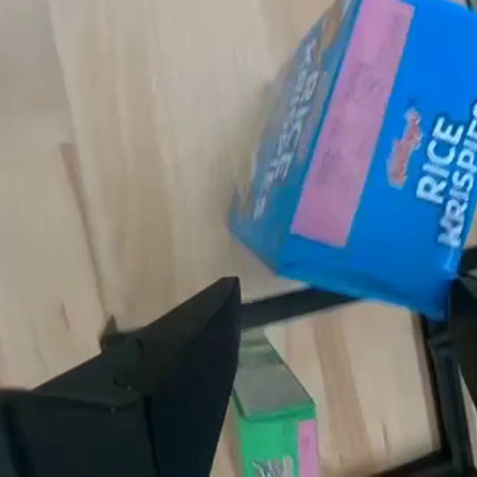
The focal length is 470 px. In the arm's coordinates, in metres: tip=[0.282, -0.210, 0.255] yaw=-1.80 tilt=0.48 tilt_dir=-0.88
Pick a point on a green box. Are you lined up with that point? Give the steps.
Green box: pixel (274, 405)
Where the gripper would land: (349, 298)
Error right in the image ~ 0.020 m (measured parallel to the ground, though from here the point appears left of the landing spot)
Error up in the image ~ -0.082 m
Image right, in the arm's axes = (cos(yaw), sin(yaw)) = (cos(-1.80), sin(-1.80)) = (-0.227, -0.974)
Image up, in the arm's axes = (-sin(yaw), cos(yaw)) = (0.974, -0.227)
Move = error right * image right + error up * image up = 0.020 * (-0.227, -0.974) + (-0.082) * (0.974, -0.227) = (-0.084, -0.001) m
Goal = tip + move = (0.282, -0.210) + (-0.084, -0.001) = (0.198, -0.211) m
Distance to move = sqrt((-0.084)**2 + (-0.001)**2) = 0.084 m
Lined up (within 0.02 m)? 0.084 >= 0.02, so no
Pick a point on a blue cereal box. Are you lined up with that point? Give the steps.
Blue cereal box: pixel (354, 208)
Where the gripper would land: (349, 298)
Error right in the image ~ -0.001 m
Error up in the image ~ 0.021 m
Image right, in the arm's axes = (cos(yaw), sin(yaw)) = (cos(-1.80), sin(-1.80)) = (-0.227, -0.974)
Image up, in the arm's axes = (-sin(yaw), cos(yaw)) = (0.974, -0.227)
Move = error right * image right + error up * image up = -0.001 * (-0.227, -0.974) + 0.021 * (0.974, -0.227) = (0.021, -0.004) m
Goal = tip + move = (0.282, -0.210) + (0.021, -0.004) = (0.303, -0.214) m
Distance to move = sqrt(0.021**2 + (-0.004)**2) = 0.021 m
Lined up (within 0.02 m)? 0.021 >= 0.02, so no
